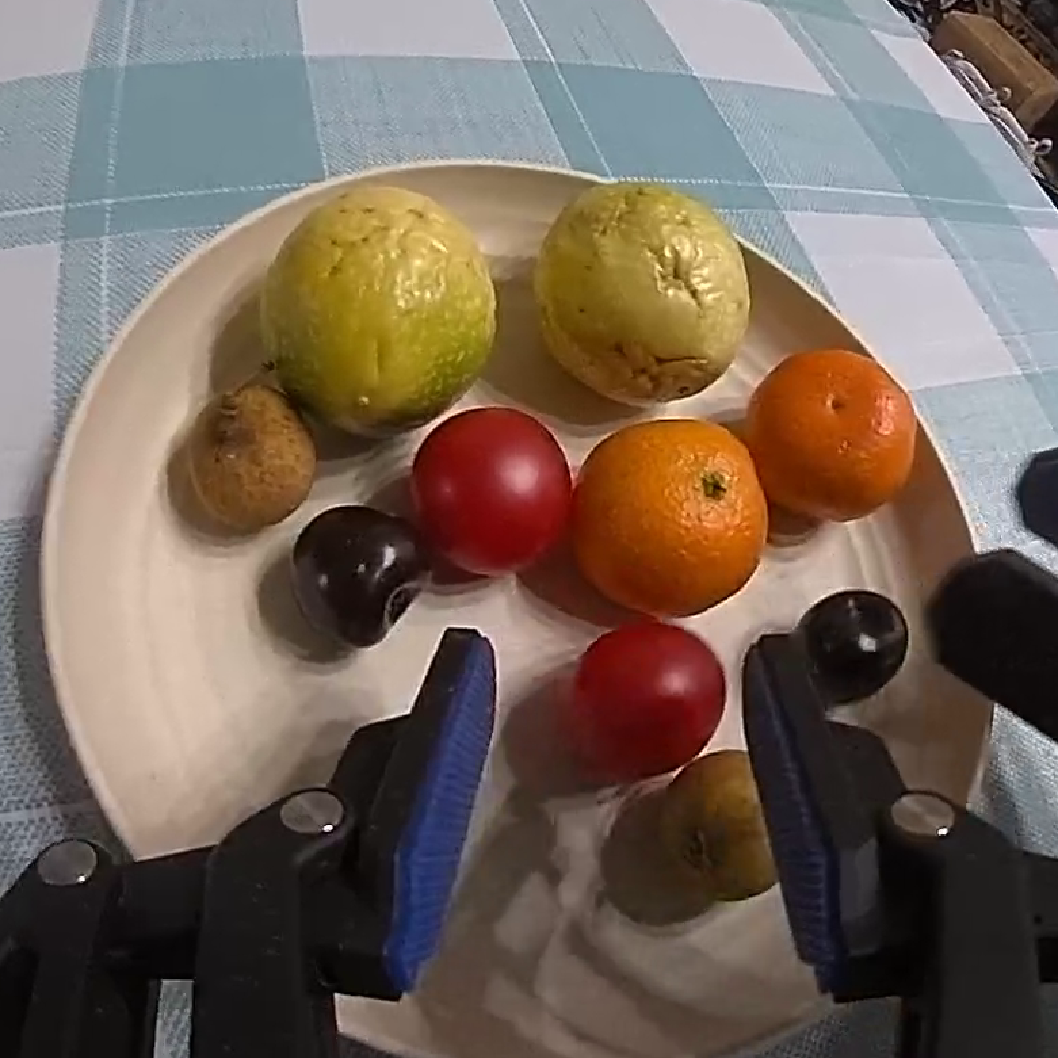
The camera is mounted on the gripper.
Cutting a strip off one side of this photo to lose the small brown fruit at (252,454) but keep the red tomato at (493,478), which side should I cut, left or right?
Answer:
left
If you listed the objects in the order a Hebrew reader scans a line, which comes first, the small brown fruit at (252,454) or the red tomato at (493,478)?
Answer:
the red tomato
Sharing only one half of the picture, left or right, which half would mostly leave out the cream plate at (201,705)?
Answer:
right
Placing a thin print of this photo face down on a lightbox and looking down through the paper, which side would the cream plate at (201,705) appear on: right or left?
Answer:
right
